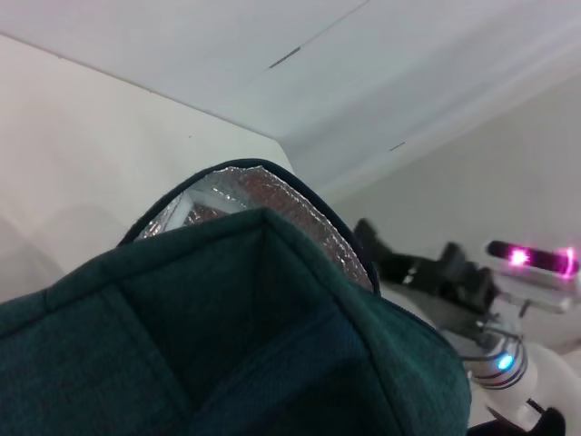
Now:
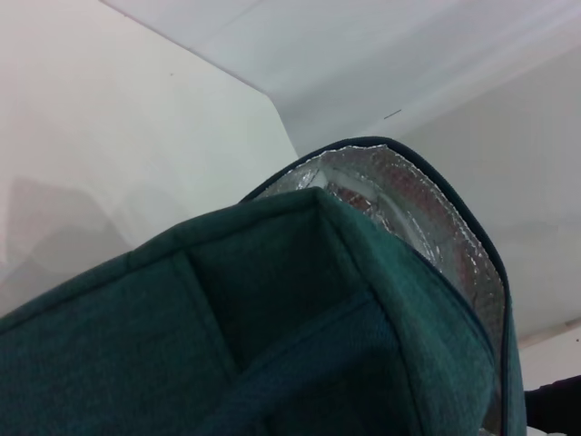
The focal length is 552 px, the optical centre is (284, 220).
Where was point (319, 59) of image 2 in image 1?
[319, 109]
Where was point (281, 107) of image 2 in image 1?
[289, 149]
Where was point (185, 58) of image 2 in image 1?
[200, 119]
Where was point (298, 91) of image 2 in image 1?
[303, 135]
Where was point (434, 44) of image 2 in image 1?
[426, 88]
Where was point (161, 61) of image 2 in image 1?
[179, 126]
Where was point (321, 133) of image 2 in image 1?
[329, 168]
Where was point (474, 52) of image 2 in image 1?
[467, 91]
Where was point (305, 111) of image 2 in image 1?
[311, 150]
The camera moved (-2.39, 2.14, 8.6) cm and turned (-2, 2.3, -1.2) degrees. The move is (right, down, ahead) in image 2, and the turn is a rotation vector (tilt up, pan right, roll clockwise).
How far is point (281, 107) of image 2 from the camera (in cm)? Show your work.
In image 1: (289, 149)
Lens distortion: small
With the camera's turn undone = (289, 149) rotated by (2, -2.3, 1.2) degrees = (269, 129)
Disparity in y = 129 - 107 = 22 px
Pixels from centre = 129 - 220 = -91 px
Depth = (focal length × move down - pixels from centre × move ahead) / disparity = (552 × 2.14 - (-91) × 8.6) / 22 = (1181.28 - (-782.6)) / 22 = 1963.88 / 22 = 89.3 cm
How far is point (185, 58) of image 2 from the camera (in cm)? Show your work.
In image 1: (200, 119)
Lens distortion: small
With the camera's turn undone = (200, 119) rotated by (2, -2.3, 1.2) degrees = (179, 96)
Disparity in y = 96 - 58 = 38 px
Pixels from centre = 96 - 220 = -124 px
Depth = (focal length × move down - pixels from centre × move ahead) / disparity = (552 × 2.14 - (-124) × 8.6) / 38 = (1181.28 - (-1066.4)) / 38 = 2247.68 / 38 = 59.1 cm
